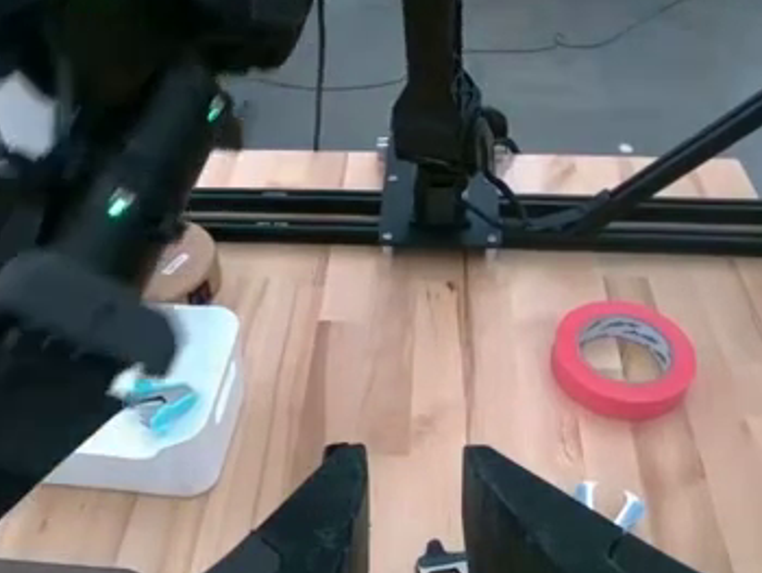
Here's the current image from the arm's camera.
the red tape roll near (x=606, y=319) depth (inches) = 25.2
width across the red tape roll near (x=606, y=319) (inches) = 4.6
